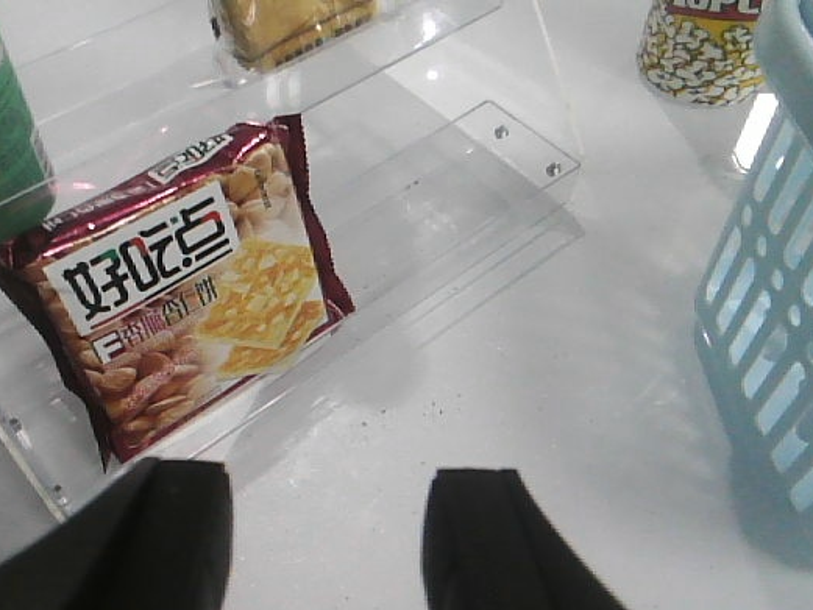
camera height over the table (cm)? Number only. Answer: 35.1
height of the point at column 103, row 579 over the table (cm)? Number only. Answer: 26.7
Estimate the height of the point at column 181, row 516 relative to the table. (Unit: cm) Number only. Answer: 25.6
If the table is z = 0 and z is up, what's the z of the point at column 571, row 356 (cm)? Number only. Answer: 0.0
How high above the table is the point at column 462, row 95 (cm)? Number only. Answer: 0.0
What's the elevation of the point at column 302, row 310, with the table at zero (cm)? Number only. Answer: 4.3
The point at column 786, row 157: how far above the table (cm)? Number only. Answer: 13.2
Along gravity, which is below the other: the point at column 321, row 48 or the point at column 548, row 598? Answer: point at column 321, row 48
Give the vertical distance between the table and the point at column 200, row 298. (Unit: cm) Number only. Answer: 8.1
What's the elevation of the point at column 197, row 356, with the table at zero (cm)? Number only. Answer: 5.5
